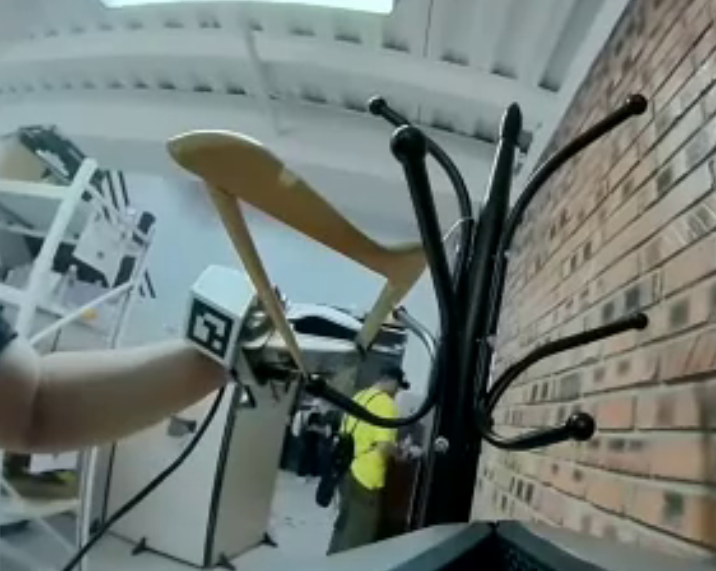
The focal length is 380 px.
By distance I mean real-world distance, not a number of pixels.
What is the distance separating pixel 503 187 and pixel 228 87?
2432 mm

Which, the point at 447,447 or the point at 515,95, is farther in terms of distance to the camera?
the point at 515,95

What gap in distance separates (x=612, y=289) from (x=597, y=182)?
0.319m

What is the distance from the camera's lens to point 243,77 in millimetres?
2231

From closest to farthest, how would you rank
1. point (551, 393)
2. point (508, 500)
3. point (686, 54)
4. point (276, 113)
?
point (686, 54) → point (551, 393) → point (508, 500) → point (276, 113)

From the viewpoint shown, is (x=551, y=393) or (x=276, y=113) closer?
(x=551, y=393)

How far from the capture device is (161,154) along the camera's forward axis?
7.860 ft

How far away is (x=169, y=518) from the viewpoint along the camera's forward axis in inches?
100.55

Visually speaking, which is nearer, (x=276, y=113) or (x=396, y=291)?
(x=396, y=291)

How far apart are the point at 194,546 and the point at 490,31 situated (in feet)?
11.580

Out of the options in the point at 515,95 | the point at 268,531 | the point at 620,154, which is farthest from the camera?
the point at 268,531

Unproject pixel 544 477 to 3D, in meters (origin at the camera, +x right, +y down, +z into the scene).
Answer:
(0.371, 0.409, 0.677)

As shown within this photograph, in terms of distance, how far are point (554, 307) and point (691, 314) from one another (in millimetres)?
542

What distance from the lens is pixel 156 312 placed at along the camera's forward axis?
3093 mm

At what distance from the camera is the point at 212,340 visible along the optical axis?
41.7 centimetres

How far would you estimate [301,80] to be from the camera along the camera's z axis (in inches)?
82.91

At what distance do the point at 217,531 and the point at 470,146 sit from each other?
10.073 feet

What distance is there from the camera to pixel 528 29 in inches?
54.11

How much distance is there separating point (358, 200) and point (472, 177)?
72.5cm

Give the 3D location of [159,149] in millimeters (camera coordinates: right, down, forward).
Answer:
(-1220, -812, 2350)

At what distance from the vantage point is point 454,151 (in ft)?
6.825

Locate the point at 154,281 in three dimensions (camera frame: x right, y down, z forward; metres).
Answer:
(-2.562, -0.084, 4.955)

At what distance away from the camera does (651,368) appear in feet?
1.330
